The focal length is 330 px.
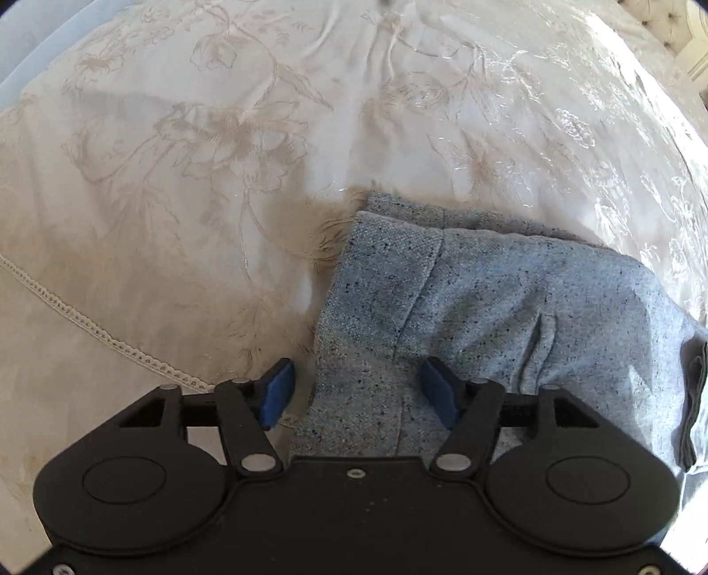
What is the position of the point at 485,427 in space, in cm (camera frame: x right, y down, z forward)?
(3.1, 3.3, 7.4)

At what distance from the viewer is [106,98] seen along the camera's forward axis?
0.142 metres

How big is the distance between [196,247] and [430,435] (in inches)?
5.19

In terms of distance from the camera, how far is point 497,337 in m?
0.143

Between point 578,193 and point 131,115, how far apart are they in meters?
0.315

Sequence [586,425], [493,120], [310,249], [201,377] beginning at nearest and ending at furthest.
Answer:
[586,425] < [201,377] < [310,249] < [493,120]

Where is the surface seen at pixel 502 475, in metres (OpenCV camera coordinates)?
(0.028, 0.035, 0.053)

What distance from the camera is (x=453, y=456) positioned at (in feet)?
0.205

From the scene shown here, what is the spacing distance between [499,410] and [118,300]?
0.510ft

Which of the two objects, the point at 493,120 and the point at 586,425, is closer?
the point at 586,425

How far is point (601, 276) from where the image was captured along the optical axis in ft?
0.511

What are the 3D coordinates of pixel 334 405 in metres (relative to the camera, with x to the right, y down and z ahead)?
(-0.010, 0.045, 0.129)

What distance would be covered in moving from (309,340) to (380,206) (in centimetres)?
7.3

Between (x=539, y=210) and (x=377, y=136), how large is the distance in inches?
4.53

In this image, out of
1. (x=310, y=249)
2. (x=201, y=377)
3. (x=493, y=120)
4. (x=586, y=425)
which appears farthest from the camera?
(x=493, y=120)

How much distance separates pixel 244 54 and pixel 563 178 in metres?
0.247

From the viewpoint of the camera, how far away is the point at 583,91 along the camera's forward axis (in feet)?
0.912

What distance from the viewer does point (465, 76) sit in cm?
21.0

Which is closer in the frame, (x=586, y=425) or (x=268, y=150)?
(x=586, y=425)

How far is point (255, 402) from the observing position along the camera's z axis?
95 mm

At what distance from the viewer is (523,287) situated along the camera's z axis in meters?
0.150

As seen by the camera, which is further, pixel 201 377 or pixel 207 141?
pixel 207 141

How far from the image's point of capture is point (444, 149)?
18.6 centimetres
